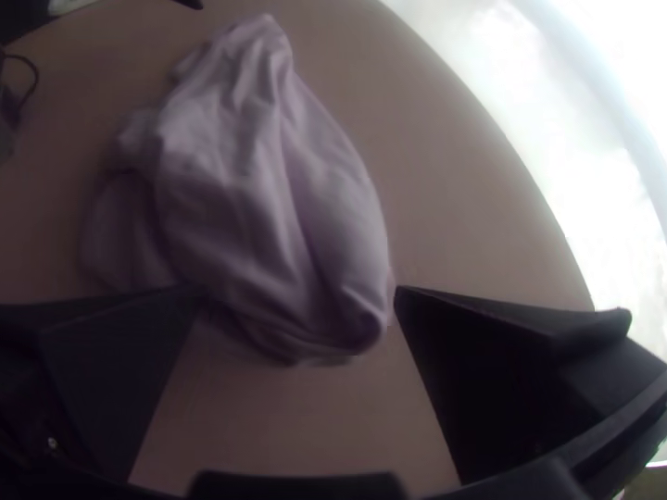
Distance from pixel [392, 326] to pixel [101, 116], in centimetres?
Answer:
I'd say 38.9 cm.
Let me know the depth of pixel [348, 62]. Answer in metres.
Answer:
Roughly 0.387 m.
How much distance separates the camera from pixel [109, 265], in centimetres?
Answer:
Depth: 23.3 cm.
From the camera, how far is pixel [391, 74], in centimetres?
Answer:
Around 40.2 cm.
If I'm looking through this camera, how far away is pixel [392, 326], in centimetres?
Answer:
I'd estimate 29.5 cm.
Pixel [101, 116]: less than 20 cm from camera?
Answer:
nope
